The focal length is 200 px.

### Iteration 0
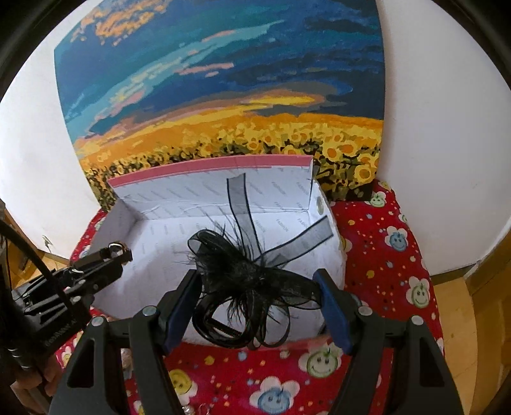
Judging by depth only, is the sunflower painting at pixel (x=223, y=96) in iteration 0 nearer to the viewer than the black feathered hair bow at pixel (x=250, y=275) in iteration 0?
Nope
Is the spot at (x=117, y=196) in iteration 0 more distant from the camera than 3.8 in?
Yep

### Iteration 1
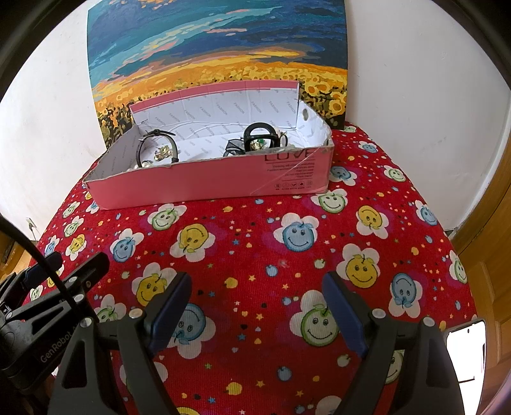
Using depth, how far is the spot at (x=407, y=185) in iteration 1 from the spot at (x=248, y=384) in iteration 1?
Around 10.5 in
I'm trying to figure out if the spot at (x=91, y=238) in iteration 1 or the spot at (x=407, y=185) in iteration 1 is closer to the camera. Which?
The spot at (x=91, y=238) in iteration 1
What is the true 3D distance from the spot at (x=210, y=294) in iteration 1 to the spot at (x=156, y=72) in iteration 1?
Around 14.0 in
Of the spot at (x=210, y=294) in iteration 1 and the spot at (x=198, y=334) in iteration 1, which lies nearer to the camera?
The spot at (x=198, y=334) in iteration 1
